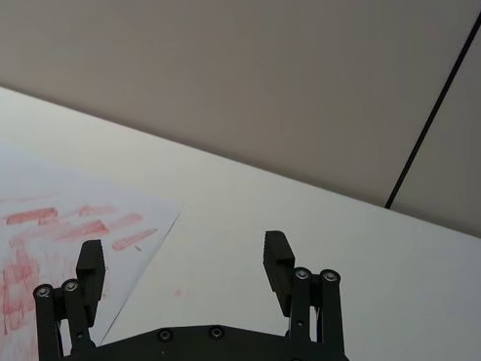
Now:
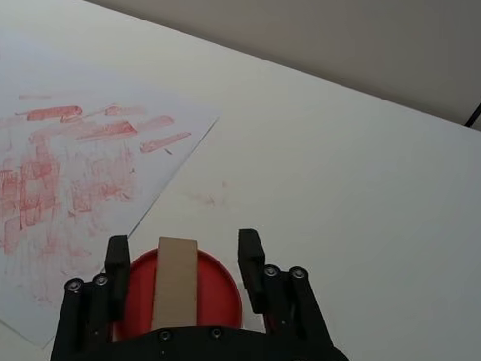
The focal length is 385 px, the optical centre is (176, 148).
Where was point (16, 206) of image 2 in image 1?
[0, 311]
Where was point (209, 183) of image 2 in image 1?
[176, 276]
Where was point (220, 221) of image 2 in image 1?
[188, 312]
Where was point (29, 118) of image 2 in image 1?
[8, 222]
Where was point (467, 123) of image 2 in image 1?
[386, 205]
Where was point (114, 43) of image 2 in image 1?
[84, 145]
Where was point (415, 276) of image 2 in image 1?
[355, 349]
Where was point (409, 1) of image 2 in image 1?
[329, 109]
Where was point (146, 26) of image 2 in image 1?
[112, 128]
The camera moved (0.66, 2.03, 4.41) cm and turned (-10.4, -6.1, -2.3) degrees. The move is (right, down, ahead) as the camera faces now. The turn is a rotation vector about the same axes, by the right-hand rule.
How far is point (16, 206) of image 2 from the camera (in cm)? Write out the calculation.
Match in image 1: (0, 311)
Lens distortion: small
With the camera's turn undone = (0, 311) rotated by (10.4, 6.1, 2.3) degrees = (51, 223)
Disparity in x = 51 − 16 = 35 px
Pixels from centre = 51 − 176 = -125 px
Depth = (focal length × move right − pixels from centre × move ahead) ÷ disparity = (385 × 0.66 − (-125) × 4.41) ÷ 35 = (254.1 − (-551.25)) ÷ 35 = 805.35 ÷ 35 = 23.0 cm
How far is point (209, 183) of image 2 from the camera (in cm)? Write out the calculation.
Match in image 1: (176, 276)
Lens distortion: small
With the camera's turn undone = (176, 276) rotated by (10.4, 6.1, 2.3) degrees = (213, 203)
Disparity in y = 203 − 183 = 20 px
Pixels from centre = 203 − 148 = 55 px
Depth = (focal length × move down − pixels from centre × move ahead) ÷ disparity = (385 × 2.03 − 55 × 4.41) ÷ 20 = (781.55 − 242.55) ÷ 20 = 539 ÷ 20 = 26.9 cm
